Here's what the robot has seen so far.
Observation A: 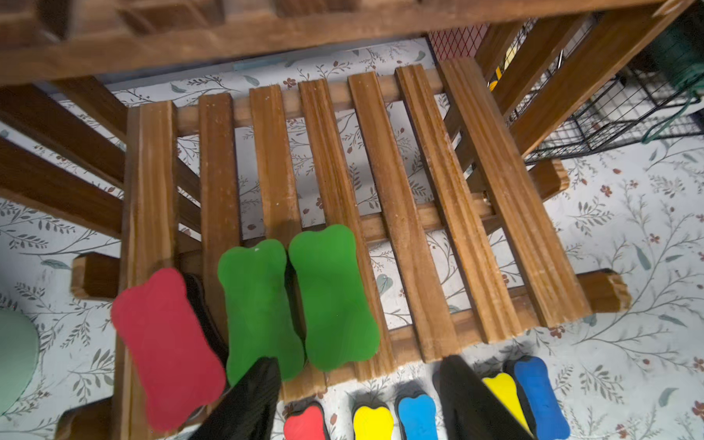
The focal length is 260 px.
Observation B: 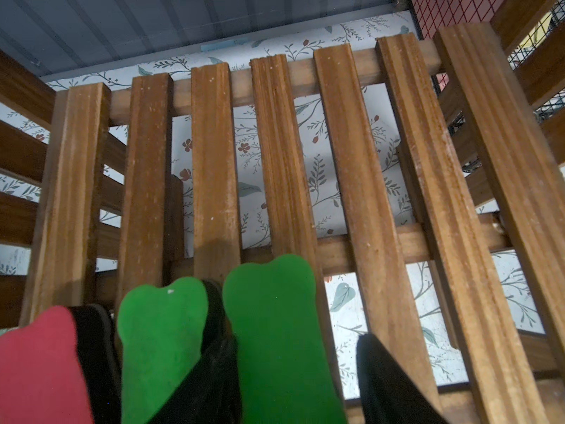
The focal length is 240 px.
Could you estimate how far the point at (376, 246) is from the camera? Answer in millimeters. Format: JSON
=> {"answer_mm": 115}
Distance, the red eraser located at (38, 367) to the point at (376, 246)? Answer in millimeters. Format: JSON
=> {"answer_mm": 149}
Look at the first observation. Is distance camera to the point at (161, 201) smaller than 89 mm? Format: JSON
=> {"answer": false}
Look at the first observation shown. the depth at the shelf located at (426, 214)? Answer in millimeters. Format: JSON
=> {"answer_mm": 189}
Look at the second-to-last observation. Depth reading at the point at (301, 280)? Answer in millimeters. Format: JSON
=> {"answer_mm": 143}
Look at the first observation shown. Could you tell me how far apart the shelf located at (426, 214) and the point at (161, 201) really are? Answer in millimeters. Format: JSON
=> {"answer_mm": 182}
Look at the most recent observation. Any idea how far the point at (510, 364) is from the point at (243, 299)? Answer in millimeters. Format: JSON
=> {"answer_mm": 117}
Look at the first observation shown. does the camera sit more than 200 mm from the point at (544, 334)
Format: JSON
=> {"answer": true}
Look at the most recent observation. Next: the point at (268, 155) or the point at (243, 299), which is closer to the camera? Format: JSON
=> {"answer": "point at (243, 299)"}
